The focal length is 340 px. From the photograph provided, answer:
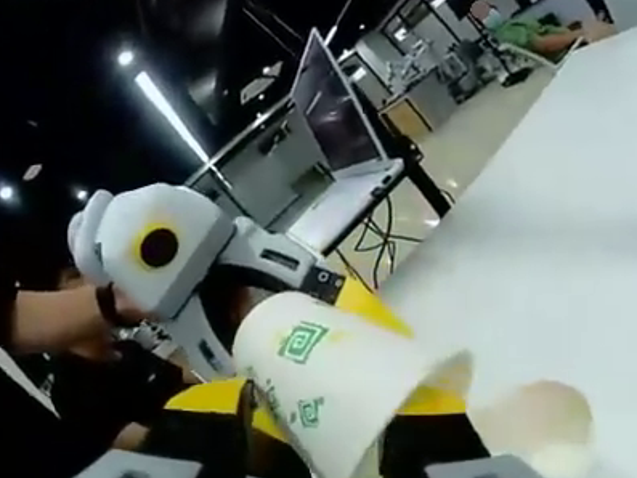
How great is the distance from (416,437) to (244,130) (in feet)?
16.55

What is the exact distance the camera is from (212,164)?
15.664 feet

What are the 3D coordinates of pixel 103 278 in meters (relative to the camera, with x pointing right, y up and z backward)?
(-0.129, -0.026, -0.173)

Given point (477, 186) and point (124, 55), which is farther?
point (124, 55)

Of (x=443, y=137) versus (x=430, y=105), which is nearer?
(x=443, y=137)

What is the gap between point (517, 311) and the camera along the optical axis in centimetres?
30.8

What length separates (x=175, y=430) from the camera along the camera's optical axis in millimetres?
75

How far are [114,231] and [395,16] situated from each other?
6.12 m

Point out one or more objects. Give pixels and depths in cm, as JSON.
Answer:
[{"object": "green logo", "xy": [310, 414], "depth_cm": 9.6}, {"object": "laptop", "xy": [336, 111], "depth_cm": 54.4}]

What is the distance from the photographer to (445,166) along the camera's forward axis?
298.1cm

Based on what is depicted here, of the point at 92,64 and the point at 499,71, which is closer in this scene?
the point at 92,64

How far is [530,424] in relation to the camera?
12.9 cm

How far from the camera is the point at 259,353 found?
4.98 inches

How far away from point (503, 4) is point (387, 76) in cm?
225.3

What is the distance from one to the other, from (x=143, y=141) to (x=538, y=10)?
5.08m

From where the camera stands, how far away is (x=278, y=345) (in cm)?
12.1

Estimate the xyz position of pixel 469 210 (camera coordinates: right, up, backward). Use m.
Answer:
(0.270, 0.047, -0.560)

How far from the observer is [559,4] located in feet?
7.49
